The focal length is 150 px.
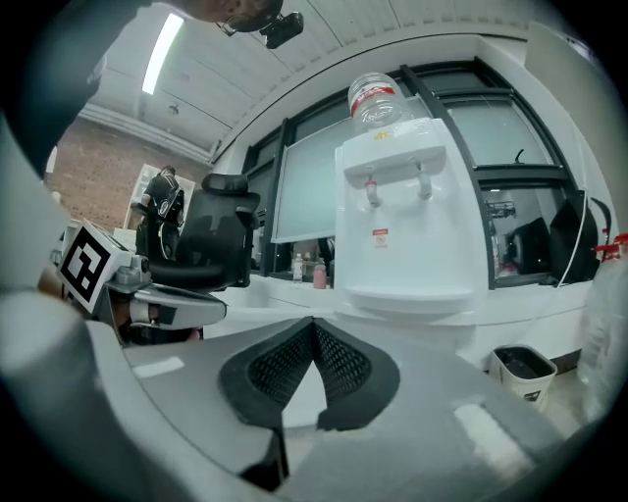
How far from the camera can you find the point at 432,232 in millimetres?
243

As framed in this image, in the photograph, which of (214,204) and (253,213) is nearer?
(253,213)

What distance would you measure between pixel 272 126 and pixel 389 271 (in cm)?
259.3

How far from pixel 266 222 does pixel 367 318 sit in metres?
1.44

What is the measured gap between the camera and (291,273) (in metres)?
1.32

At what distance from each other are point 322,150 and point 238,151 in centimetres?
169.0

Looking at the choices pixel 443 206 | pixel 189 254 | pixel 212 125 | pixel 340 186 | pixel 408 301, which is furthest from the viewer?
pixel 212 125

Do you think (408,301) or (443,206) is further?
(443,206)

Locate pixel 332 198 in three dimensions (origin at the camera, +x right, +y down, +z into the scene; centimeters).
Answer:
(14.7, -40.6, 119.3)

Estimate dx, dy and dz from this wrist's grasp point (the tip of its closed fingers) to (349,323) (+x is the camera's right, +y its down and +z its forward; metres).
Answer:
(0.087, 0.118, 0.203)

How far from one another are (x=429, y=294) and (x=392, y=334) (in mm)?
127

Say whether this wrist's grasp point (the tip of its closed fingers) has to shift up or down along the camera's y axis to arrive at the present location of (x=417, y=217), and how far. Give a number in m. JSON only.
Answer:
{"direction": "up", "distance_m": 0.115}

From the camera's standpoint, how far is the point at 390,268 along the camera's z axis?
0.929ft

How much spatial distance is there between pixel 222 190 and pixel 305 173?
31.77 inches

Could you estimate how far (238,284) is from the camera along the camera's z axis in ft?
2.17

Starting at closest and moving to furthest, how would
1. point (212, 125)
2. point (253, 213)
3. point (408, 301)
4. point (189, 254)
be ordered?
point (408, 301) → point (253, 213) → point (189, 254) → point (212, 125)

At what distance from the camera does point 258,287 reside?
1017 millimetres

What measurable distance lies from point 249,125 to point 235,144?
0.41 meters

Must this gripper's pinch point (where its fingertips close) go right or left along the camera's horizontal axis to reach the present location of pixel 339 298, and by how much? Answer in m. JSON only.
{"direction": "right", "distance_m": 0.060}

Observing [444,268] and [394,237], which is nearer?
[444,268]

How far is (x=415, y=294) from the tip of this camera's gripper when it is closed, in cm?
19.2

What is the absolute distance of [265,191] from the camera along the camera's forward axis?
1785 millimetres

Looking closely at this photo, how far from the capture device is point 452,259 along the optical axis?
0.21 meters

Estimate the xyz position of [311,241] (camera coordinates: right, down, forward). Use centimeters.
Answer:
(-2.6, -5.1, 133.1)

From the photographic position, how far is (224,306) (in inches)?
6.10

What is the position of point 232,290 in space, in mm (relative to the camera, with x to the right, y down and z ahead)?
(-769, 406, 1255)

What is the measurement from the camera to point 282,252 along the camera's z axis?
4.985ft
